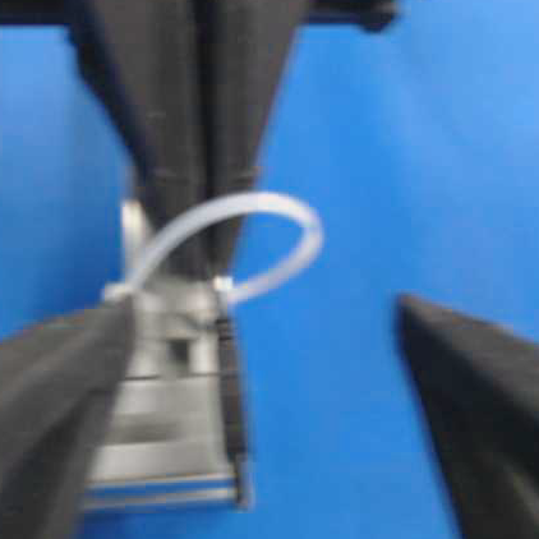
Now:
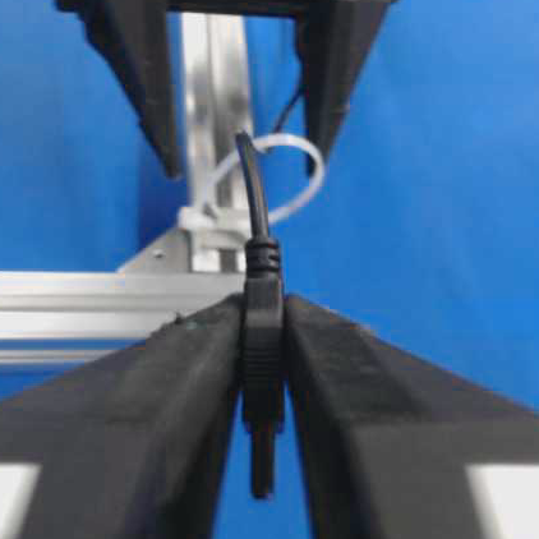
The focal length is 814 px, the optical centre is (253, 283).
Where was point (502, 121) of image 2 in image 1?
out of view
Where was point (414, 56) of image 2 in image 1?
[432, 27]
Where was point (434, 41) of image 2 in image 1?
[458, 4]
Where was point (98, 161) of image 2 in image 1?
[9, 200]
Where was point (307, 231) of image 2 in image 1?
[297, 286]
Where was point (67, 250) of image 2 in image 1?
out of view
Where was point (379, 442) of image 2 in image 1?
on the gripper
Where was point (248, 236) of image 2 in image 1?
[208, 320]
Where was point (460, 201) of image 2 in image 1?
[504, 227]
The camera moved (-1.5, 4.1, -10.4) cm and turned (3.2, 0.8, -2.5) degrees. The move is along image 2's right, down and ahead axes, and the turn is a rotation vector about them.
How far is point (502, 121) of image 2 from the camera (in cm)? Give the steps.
In image 1: out of view, so can't triangulate
Depth by eye ≈ 44.2 cm
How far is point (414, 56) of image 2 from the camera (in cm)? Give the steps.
In image 1: (432, 27)
Lens distortion: small
Without the rotation = (432, 27) rotated by (-3.2, -0.8, 2.5) degrees = (427, 84)
Shift in y = 84 − 56 = 28 px
Pixels from centre = 84 − 283 = -199 px
Depth = (focal length × move down − pixels from centre × move ahead) ÷ shift = (814 × 4.1 − (-199) × (-10.4)) ÷ 28 = (3337.4 − 2069.6) ÷ 28 = 1267.8 ÷ 28 = 45.3 cm
